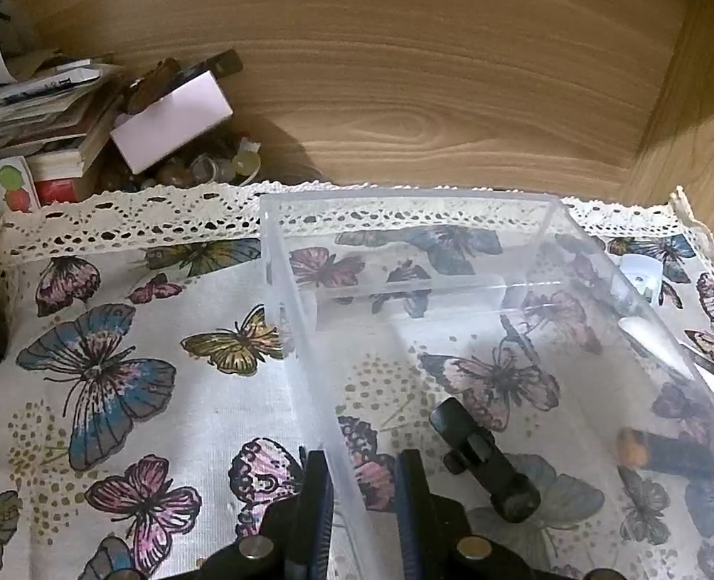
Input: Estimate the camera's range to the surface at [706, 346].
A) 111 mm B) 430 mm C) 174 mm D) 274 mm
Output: D)
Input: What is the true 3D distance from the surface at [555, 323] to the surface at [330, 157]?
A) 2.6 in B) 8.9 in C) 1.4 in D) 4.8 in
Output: B)
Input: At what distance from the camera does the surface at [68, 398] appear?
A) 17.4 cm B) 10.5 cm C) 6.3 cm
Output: A)
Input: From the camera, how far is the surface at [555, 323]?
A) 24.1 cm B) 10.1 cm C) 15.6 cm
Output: A)
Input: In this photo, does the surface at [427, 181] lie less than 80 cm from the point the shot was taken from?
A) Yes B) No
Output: A)
